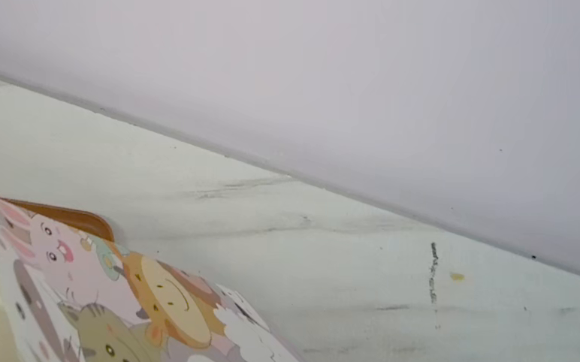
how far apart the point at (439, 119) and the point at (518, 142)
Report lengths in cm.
6.6 cm
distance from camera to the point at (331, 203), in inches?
22.7 in
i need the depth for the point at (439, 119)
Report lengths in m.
0.547 m
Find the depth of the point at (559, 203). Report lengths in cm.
58.0 cm
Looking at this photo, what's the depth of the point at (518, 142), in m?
0.549 m
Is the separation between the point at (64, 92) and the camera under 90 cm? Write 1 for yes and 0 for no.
1
